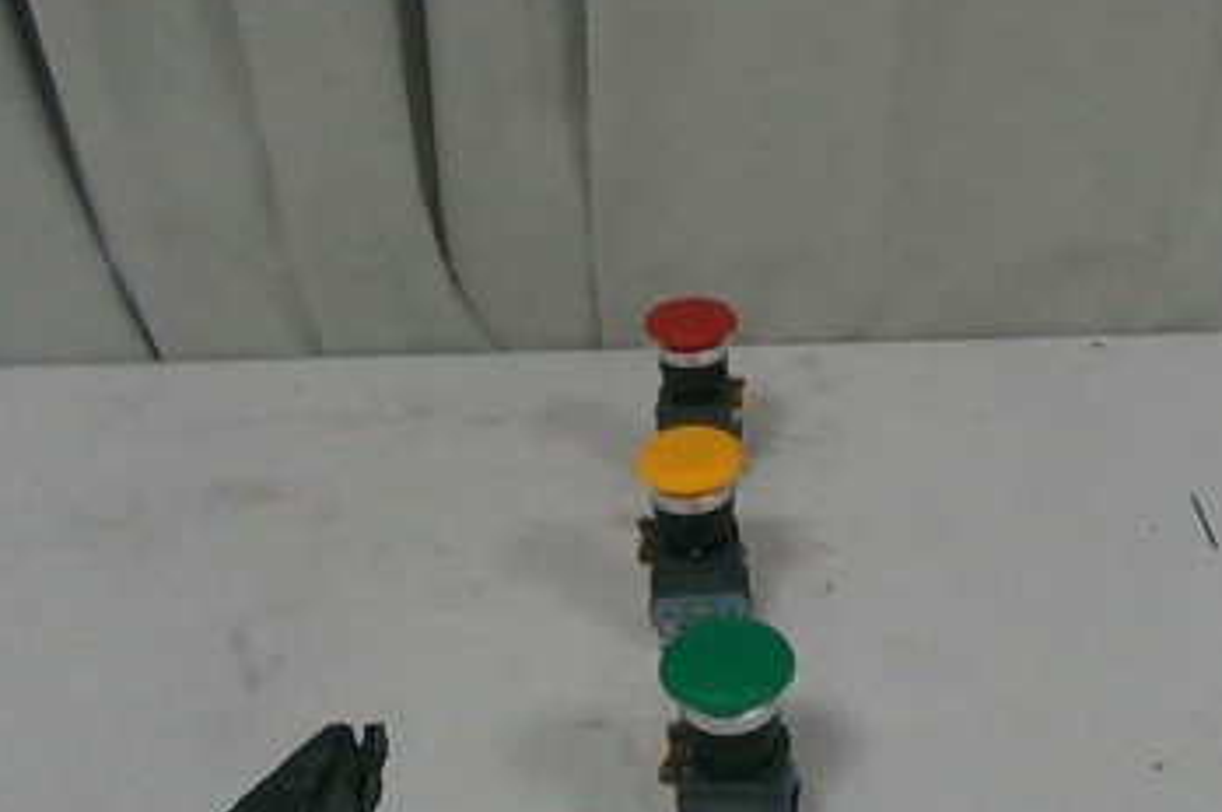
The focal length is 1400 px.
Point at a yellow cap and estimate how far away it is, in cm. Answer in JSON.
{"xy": [688, 463], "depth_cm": 47.4}
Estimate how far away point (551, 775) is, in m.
0.457
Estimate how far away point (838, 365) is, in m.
0.684
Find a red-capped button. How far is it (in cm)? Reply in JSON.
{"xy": [688, 323], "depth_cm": 56.8}
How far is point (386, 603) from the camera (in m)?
0.537
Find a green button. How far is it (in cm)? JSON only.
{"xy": [726, 666], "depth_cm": 38.2}
